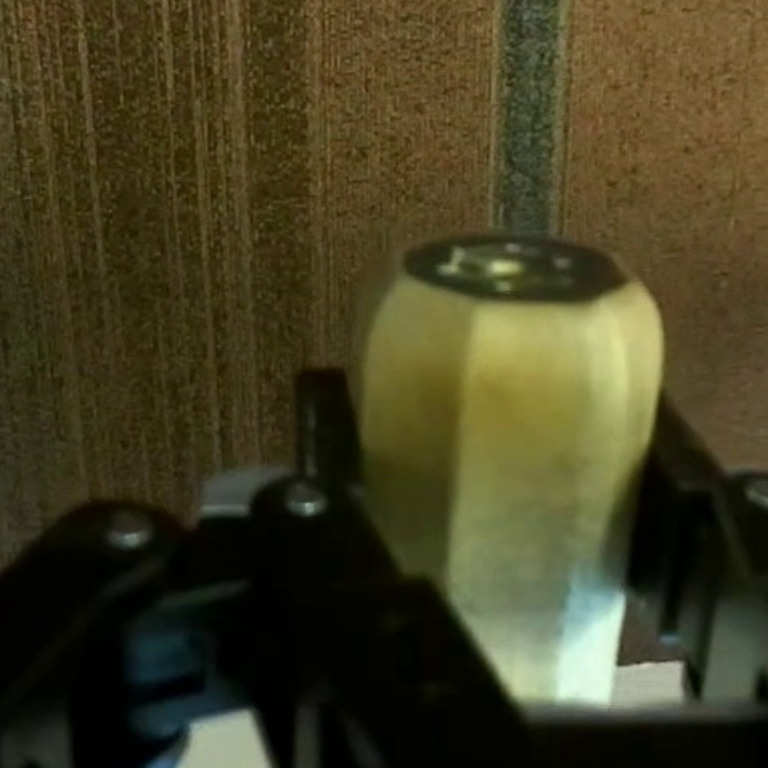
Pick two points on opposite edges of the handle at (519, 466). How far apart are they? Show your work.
True span ≈ 3.2 cm
Edges: (358, 440), (635, 485)
Apparent span = √((635 - 358)² + (485 - 440)²) = 281 px
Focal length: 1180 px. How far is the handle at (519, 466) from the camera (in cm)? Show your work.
Distance = focal length × true span / apparent span = 1180 × 3.2 / 281 = 13.4 cm
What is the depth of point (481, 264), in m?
0.134
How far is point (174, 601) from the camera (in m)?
0.116
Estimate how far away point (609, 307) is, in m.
0.128
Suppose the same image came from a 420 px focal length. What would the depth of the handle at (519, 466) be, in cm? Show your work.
Distance = focal length × true span / apparent span = 420 × 3.2 / 281 = 4.8 cm
